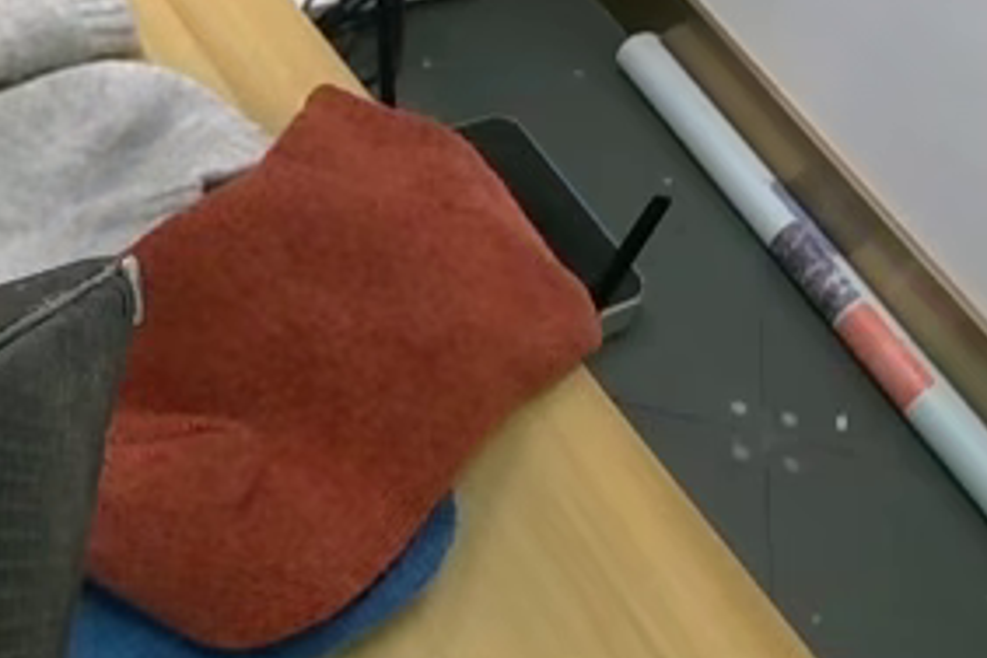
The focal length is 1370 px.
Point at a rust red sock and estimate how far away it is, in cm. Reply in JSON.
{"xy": [362, 306], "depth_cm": 31.6}
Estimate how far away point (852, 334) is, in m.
1.197
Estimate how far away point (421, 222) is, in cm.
34.1
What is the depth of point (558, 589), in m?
0.289
